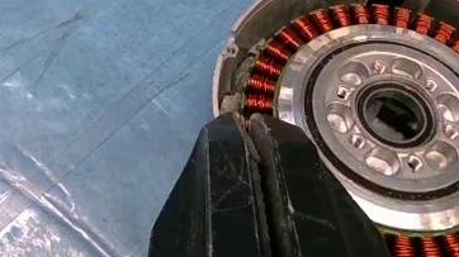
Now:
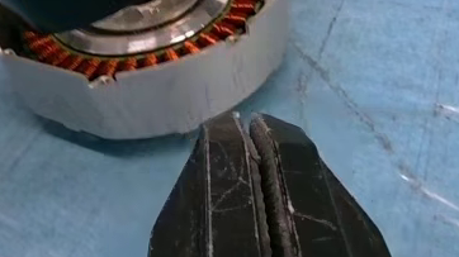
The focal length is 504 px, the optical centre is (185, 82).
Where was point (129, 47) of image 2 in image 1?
[379, 212]
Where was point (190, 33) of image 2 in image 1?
[453, 224]
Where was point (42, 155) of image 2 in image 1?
hidden
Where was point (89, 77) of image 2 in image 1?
hidden
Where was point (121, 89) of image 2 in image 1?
out of view
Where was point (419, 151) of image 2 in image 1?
out of view
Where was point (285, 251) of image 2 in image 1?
on the gripper
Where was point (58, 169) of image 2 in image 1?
out of view
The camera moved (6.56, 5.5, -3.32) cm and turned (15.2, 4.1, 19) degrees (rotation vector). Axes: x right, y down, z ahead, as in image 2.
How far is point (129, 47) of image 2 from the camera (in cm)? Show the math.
Same point in image 1: (379, 212)
Lens distortion: small
Corrected for the turn = (379, 212) rotated by (-15.2, -4.1, -19) degrees = (411, 287)
Disparity in x = 411 - 129 = 282 px
Pixels from centre = 411 - 185 = 226 px
Depth = (focal length · move right - pixels from centre · move ahead) / disparity = (504 · 6.56 - 226 · (-3.32)) / 282 = (3306.24 - (-750.32)) / 282 = 4056.56 / 282 = 14.4 cm
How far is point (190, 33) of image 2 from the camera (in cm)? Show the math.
Same point in image 1: (453, 224)
Lens distortion: small
Corrected for the turn = (453, 224) rotated by (-15.2, -4.1, -19) degrees = (486, 272)
Disparity in x = 486 - 190 = 296 px
Pixels from centre = 486 - 185 = 301 px
Depth = (focal length · move right - pixels from centre · move ahead) / disparity = (504 · 6.56 - 301 · (-3.32)) / 296 = (3306.24 - (-999.32)) / 296 = 4305.56 / 296 = 14.5 cm
